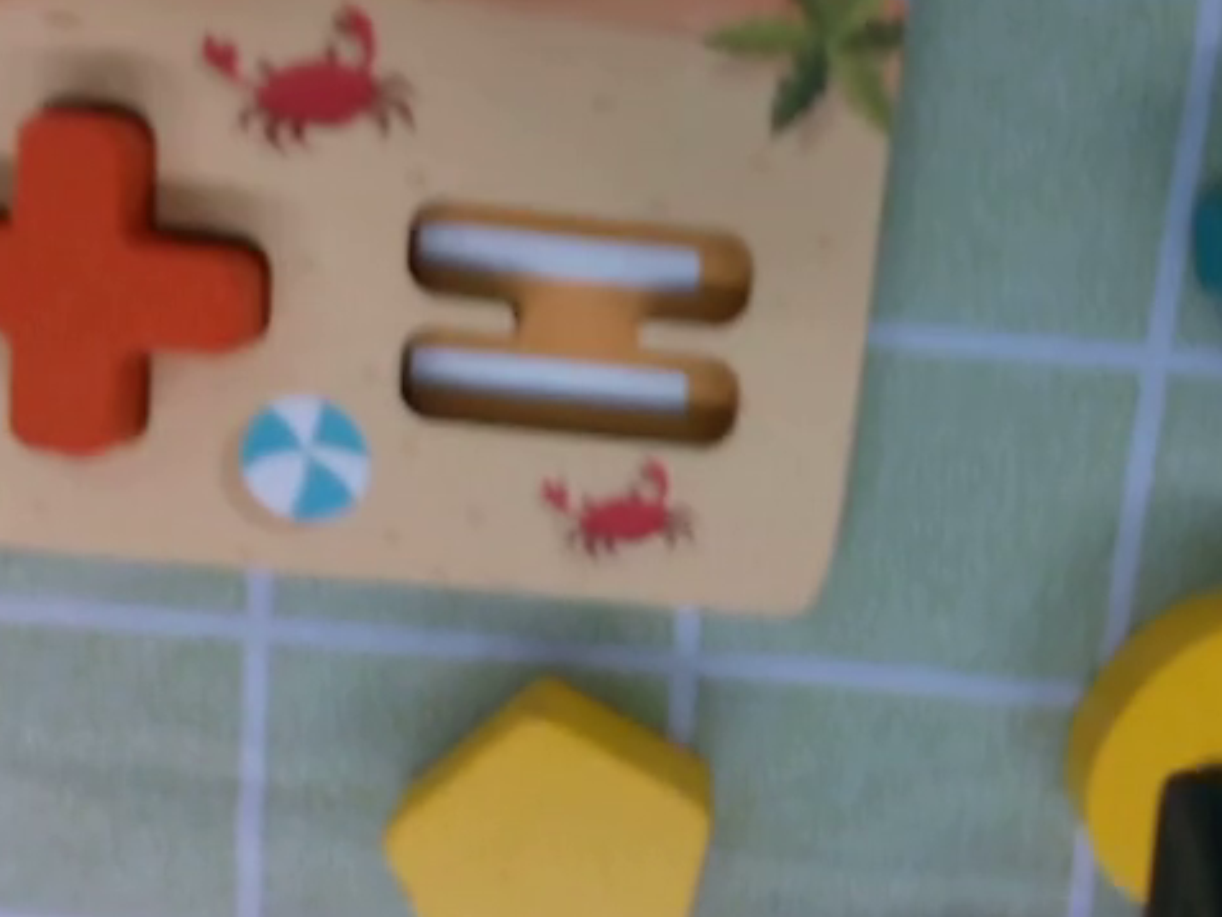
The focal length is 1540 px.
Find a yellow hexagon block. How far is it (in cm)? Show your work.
Position in the image: (549, 846)
Opposite edges: (398, 811), (695, 891)
Apparent size = sqrt((695 - 398)^2 + (891 - 811)^2) = 308 px
Actual size ≈ 3.3 cm
Distance = focal length * actual size / apparent size = 1540 * 3.3 / 308 = 16.5 cm
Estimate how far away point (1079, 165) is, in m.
0.16
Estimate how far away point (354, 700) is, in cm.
17.1
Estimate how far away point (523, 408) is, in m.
0.16
